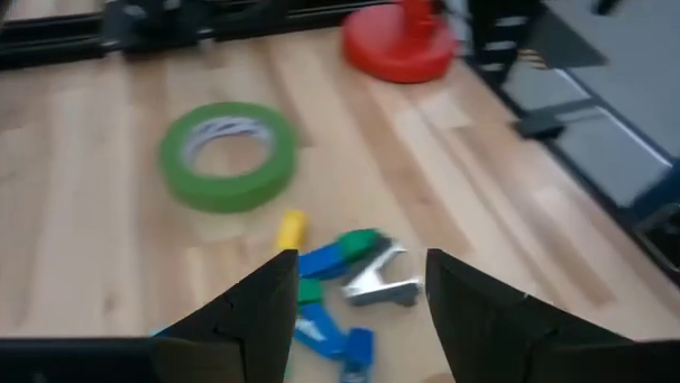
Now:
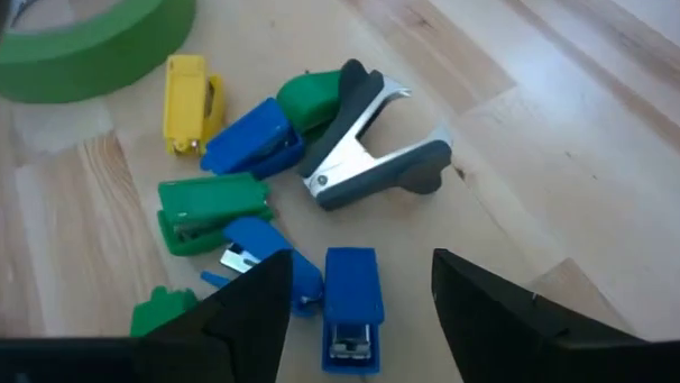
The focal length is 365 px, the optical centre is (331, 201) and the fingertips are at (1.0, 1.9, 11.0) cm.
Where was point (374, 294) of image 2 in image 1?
[372, 355]
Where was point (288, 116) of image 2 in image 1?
[343, 254]
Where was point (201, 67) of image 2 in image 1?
[302, 218]
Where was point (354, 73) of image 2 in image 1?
[380, 237]
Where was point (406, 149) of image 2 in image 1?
[398, 284]
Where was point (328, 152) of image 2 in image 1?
[359, 275]
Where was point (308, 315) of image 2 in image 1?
[335, 359]
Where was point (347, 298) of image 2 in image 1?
[355, 352]
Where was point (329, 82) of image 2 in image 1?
[368, 237]
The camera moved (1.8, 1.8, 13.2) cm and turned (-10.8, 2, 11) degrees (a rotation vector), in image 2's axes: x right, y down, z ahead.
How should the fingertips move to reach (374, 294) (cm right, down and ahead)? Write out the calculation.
Match in image 1: (372, 355)
Lens distortion: small, but the shift is too small to rely on once the turn is undone
Estimated depth ≈ 10.7 cm
Right of the camera = (x - centre x) × depth / focal length = (374 - 331) × 10.7 / 365 = 1.3 cm
Down from the camera = (y - centre y) × depth / focal length = (294 - 201) × 10.7 / 365 = 2.7 cm
Offset = (right, down, depth) - fingertips = (1.3, 2.7, 10.7) - (1.0, 1.9, 11.0) = (0.3, 0.8, -0.3) cm
Would closing now pinch that exact spot? yes
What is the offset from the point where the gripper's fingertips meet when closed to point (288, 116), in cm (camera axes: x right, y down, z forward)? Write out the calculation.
Match in image 1: (343, 254)
Lens distortion: small
Corrected for the turn = (343, 254) rotated by (10.8, -2, -11) degrees = (333, 183)
Shift in y = 183 - 116 = 67 px
Pixels from centre = 183 - 201 = -18 px
Depth = (focal length × move down - pixels from centre × move ahead) / shift = (365 × 1.8 - (-18) × 13.2) / 67 = (657 - (-237.6)) / 67 = 894.6 / 67 = 13.4 cm
Right of the camera = (x - centre x) × depth / focal length = (288 - 331) × 13.4 / 365 = -1.6 cm
Down from the camera = (y - centre y) × depth / focal length = (116 - 201) × 13.4 / 365 = -3.1 cm
Offset = (right, down, depth) - fingertips = (-1.6, -3.1, 13.4) - (1.0, 1.9, 11.0) = (-2.6, -5.0, 2.4) cm
Would closing now pinch that exact spot? no
